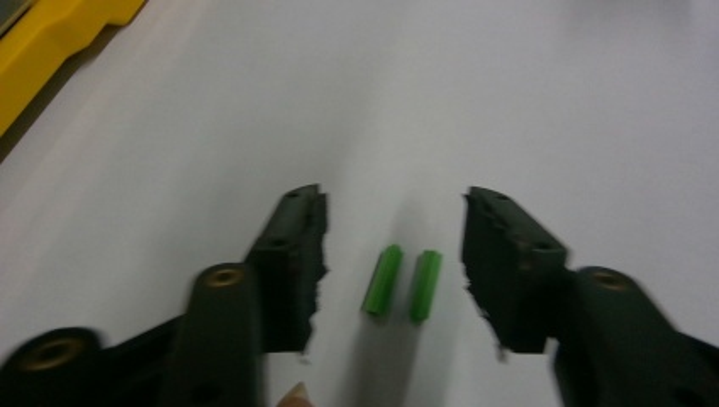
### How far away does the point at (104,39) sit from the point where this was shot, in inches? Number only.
6.8

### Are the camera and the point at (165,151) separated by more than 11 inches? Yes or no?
No

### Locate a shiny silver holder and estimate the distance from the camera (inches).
No shiny silver holder in this image

